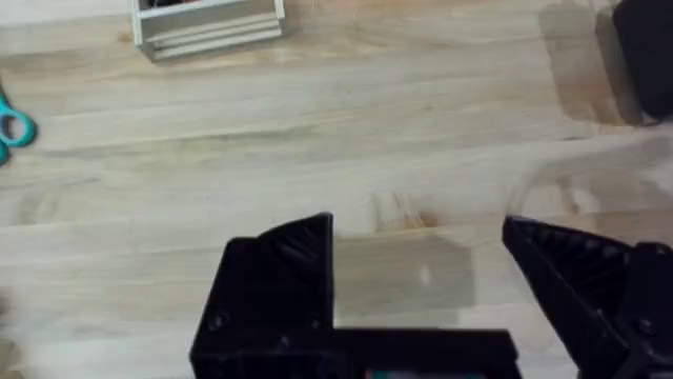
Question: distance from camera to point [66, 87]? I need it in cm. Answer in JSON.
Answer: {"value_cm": 51.3}

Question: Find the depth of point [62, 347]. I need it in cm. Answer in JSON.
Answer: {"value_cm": 44.3}

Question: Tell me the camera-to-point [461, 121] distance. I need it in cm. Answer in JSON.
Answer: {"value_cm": 48.0}

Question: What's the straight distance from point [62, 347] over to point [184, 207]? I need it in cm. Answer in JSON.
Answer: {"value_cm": 20.9}

